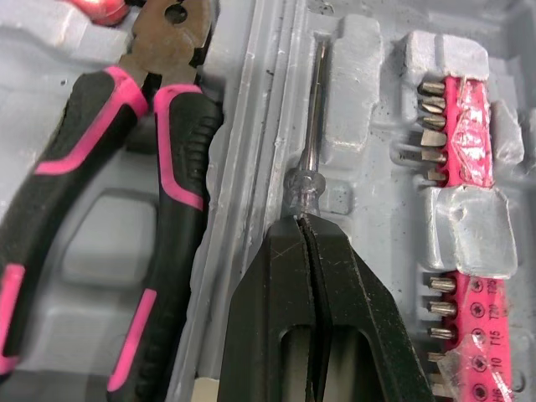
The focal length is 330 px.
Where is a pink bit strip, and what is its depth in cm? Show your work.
Position in the image: (127, 94)
Endpoints: (68, 172), (133, 80)
Size in the image = √((133 - 68)² + (172 - 80)²) = 113 px
Real size ≈ 3.7 cm
Distance from the camera = focal length × real size / size in the image = 330 × 3.7 / 113 = 10.8 cm
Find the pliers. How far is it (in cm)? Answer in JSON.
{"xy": [106, 104], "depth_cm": 10.7}
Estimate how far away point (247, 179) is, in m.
0.109
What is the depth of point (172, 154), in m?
0.105
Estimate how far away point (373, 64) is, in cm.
13.2
